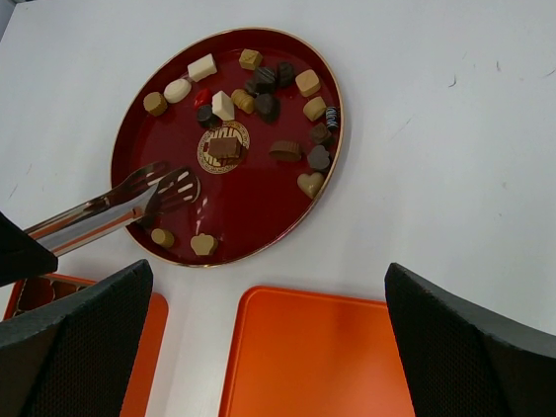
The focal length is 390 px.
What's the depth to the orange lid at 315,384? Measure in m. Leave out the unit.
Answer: 0.36
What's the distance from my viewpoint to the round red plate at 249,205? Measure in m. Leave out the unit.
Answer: 0.43
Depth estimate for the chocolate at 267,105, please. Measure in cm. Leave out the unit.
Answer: 44
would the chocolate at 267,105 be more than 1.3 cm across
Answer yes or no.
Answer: yes
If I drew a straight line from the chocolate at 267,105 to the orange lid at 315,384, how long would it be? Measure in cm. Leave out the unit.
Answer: 30
